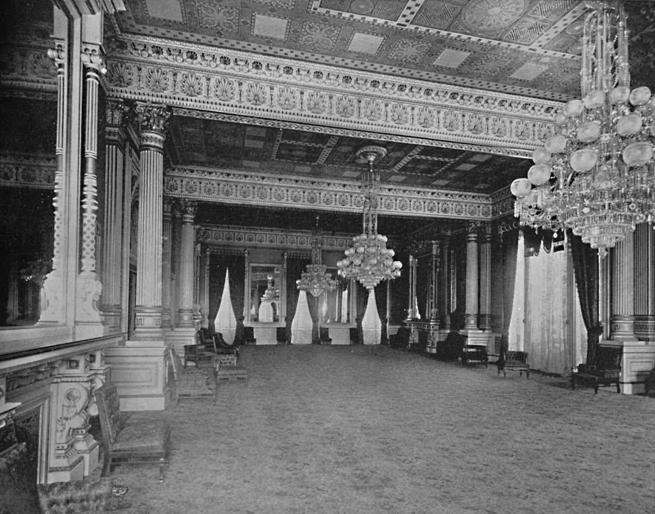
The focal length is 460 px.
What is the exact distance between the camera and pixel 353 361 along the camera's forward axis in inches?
514

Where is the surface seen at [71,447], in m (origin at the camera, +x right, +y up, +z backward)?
(-2.12, -1.58, -3.82)

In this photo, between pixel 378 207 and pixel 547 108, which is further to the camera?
pixel 378 207

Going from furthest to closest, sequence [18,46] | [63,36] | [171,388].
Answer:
[171,388] > [63,36] > [18,46]

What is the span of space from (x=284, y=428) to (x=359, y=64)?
5.05 metres

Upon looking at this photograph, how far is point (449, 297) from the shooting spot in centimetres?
1548

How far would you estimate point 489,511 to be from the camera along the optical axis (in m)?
3.39

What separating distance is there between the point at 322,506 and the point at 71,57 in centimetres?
430

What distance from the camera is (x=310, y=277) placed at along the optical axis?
16219 millimetres

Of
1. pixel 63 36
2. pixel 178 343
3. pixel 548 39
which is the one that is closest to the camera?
pixel 63 36

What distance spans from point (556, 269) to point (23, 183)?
11022mm

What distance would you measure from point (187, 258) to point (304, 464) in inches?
351

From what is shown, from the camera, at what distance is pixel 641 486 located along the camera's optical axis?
12.8 ft

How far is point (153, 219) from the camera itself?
663cm

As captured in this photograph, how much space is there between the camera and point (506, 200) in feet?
40.4

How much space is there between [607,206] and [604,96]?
112 centimetres

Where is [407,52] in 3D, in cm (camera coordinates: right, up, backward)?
(109, 279, -630)

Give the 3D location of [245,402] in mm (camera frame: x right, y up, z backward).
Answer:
(-1254, -2233, -7078)

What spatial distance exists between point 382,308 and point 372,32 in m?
14.5

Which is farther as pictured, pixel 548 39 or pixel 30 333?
pixel 548 39

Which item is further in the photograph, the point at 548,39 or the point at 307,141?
the point at 307,141

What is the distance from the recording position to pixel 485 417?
250 inches

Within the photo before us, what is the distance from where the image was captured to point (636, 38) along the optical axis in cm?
566
